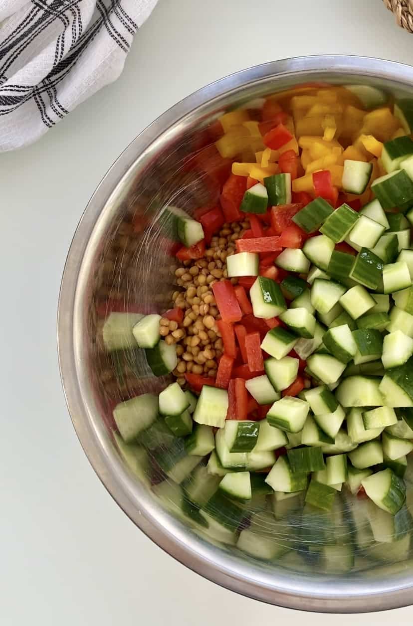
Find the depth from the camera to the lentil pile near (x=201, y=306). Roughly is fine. About 18 in from the camera.
